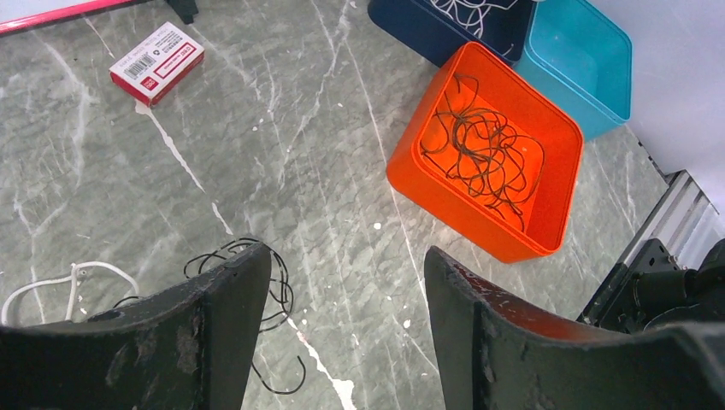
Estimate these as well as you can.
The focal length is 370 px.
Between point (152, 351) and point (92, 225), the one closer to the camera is point (152, 351).
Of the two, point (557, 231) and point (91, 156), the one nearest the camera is point (91, 156).
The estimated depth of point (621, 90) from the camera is 0.523 meters.
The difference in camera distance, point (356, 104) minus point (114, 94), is 0.092 meters.
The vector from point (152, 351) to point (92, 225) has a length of 0.255 meters.
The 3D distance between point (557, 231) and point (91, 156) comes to 0.425 meters.
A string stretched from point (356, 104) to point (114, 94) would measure 0.217 meters.
